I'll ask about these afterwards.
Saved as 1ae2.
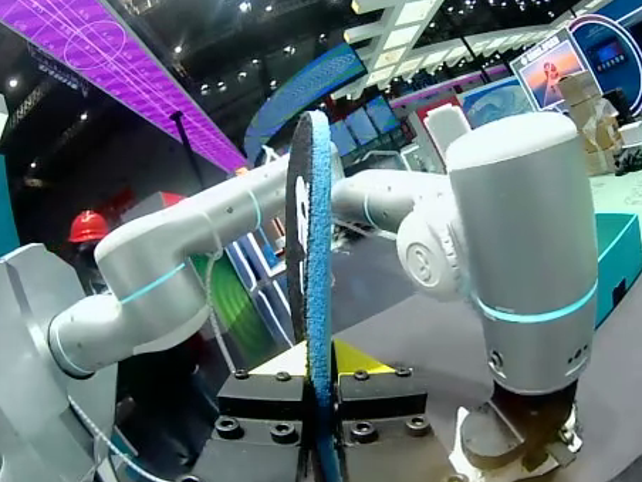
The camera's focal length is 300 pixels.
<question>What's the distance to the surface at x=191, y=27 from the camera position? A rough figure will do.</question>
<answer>4.6 metres</answer>
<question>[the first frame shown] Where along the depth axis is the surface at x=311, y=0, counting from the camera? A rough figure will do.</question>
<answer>5.0 metres</answer>
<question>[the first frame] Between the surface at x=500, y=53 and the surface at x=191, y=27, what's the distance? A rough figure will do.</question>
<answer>8.5 metres</answer>
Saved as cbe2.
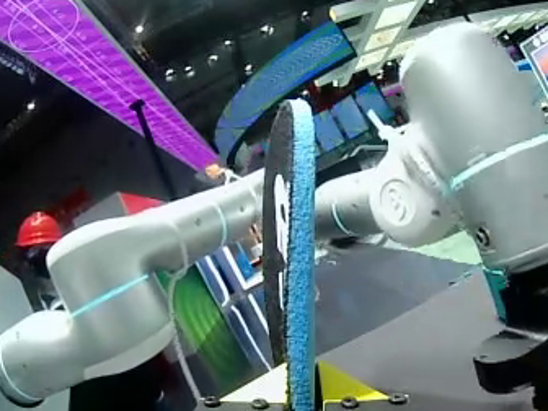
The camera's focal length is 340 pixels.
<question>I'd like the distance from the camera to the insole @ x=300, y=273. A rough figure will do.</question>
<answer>0.1 metres</answer>
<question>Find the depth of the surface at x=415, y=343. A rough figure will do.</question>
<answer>0.8 metres</answer>
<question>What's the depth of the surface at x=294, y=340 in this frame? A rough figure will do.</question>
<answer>0.1 metres</answer>
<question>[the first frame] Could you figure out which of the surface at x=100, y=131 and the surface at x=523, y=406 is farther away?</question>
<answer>the surface at x=100, y=131</answer>
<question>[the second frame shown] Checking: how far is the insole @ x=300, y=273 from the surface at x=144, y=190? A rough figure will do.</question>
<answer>7.9 metres</answer>
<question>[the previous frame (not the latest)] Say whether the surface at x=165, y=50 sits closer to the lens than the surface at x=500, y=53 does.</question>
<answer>yep</answer>
